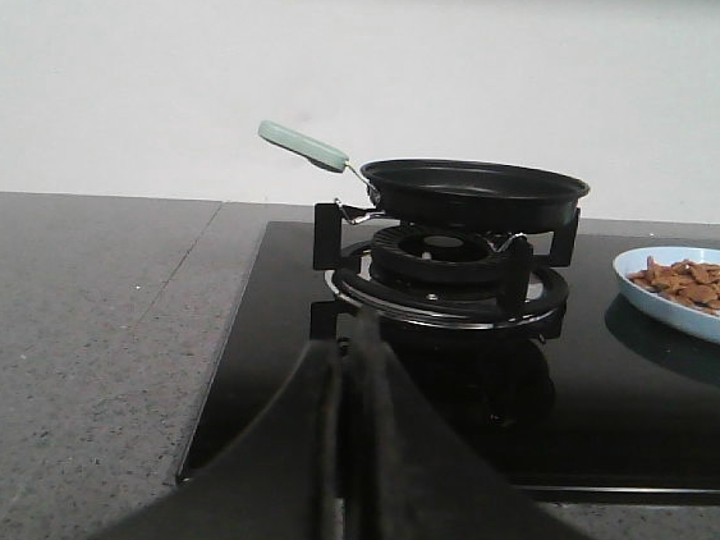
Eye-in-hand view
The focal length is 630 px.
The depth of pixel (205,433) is 288 millimetres.
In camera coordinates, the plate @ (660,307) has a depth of 422 millimetres.
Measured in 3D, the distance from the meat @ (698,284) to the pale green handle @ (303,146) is 317 millimetres.
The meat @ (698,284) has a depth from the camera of 484 millimetres.
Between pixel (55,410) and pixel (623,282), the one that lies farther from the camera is pixel (623,282).
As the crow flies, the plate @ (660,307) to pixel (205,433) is 304 millimetres.
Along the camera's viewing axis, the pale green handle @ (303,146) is 419 millimetres out.
